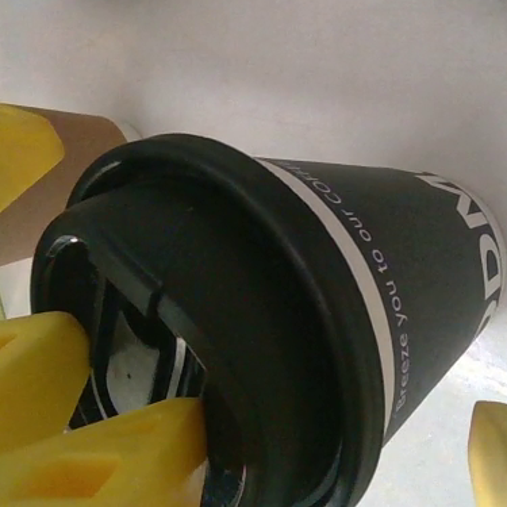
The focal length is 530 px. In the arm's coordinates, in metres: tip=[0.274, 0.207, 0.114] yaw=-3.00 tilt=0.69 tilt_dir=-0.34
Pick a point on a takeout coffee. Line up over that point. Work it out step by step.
Takeout coffee: pixel (417, 264)
Spot straight below the gripper: (340, 426)
Error right in the image ≈ 0.000 m
Error up in the image ≈ 0.025 m
Image right, in the arm's axes = (cos(yaw), sin(yaw)) = (cos(-3.00), sin(-3.00)) = (-0.990, -0.141)
Image up, in the arm's axes = (-sin(yaw), cos(yaw)) = (0.141, -0.990)
Move = error right × image right + error up × image up = 0.000 × (-0.990, -0.141) + 0.025 × (0.141, -0.990) = (0.004, -0.025) m
New position = tip + move = (0.274, 0.207) + (0.004, -0.025) = (0.278, 0.182) m
Length of the move = √(0.004² + (-0.025)²) = 0.025 m
Lined up already (within 0.02 m)? 0.025 ≥ 0.02, so no
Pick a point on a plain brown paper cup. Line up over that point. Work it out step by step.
Plain brown paper cup: pixel (79, 134)
Spot straight below the gripper: (340, 426)
Error right in the image ≈ -0.192 m
Error up in the image ≈ 0.056 m
Image right, in the arm's axes = (cos(yaw), sin(yaw)) = (cos(-3.00), sin(-3.00)) = (-0.990, -0.141)
Image up, in the arm's axes = (-sin(yaw), cos(yaw)) = (0.141, -0.990)
Move = error right × image right + error up × image up = -0.192 × (-0.990, -0.141) + 0.056 × (0.141, -0.990) = (0.198, -0.028) m
New position = tip + move = (0.274, 0.207) + (0.198, -0.028) = (0.472, 0.179) m
Length of the move = √(0.198² + (-0.028)²) = 0.200 m
Lined up already (within 0.02 m)? 0.200 ≥ 0.02, so no
